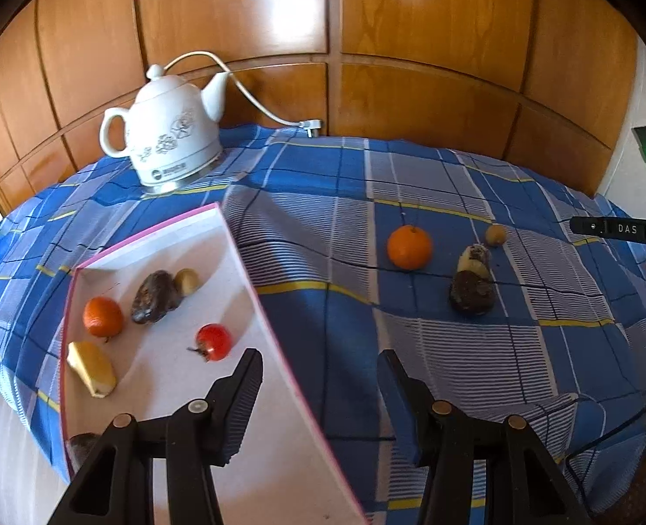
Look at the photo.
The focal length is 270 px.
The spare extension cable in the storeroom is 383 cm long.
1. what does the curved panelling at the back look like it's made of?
It looks like varnished wood.
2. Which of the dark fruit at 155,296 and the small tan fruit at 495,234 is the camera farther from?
the small tan fruit
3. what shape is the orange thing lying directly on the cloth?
It's round, roughly a ball.
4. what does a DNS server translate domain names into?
IP addresses
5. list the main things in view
A white teapot-style kettle with a cord, a checked cloth, a white tray with a pink rim, several fruit- or vegetable-like items, black gripper jaws and a wood-panelled back.
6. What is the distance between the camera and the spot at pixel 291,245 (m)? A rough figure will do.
0.23 m
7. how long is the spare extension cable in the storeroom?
The spare extension cable is 383 cm long.
